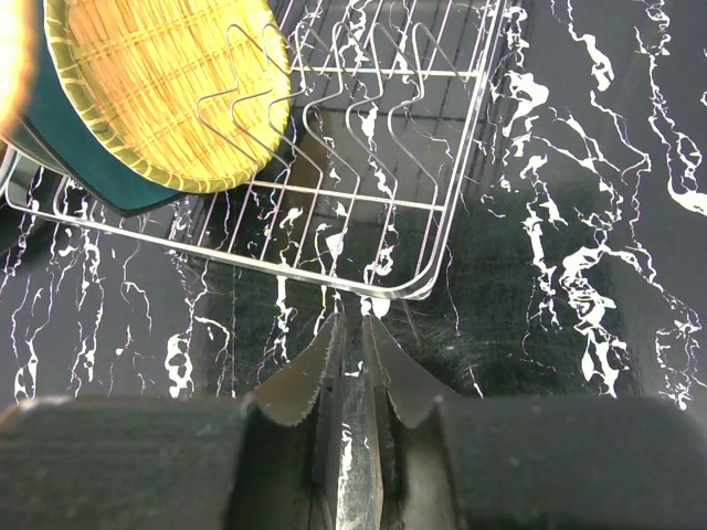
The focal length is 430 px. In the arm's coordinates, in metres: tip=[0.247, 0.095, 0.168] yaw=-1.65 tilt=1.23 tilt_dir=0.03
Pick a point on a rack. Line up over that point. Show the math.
Rack: at (349, 209)
Going straight down, the gripper lands at: (430, 372)
Gap right in the image: about -0.054 m
Gap up in the image: about 0.128 m
Image right, in the arm's axes = (cos(yaw), sin(yaw)) = (cos(-1.65), sin(-1.65)) = (-0.079, -0.997)
Image up, in the arm's axes = (-sin(yaw), cos(yaw)) = (0.997, -0.079)
Move = gap right * image right + gap up * image up = -0.054 * (-0.079, -0.997) + 0.128 * (0.997, -0.079) = (0.132, 0.044) m
Goal = tip + move = (0.247, 0.095) + (0.132, 0.044) = (0.379, 0.139) m
Distance to move = sqrt(0.132^2 + 0.044^2) = 0.139 m
Already lined up (within 0.02 m)? 0.139 >= 0.02, so no
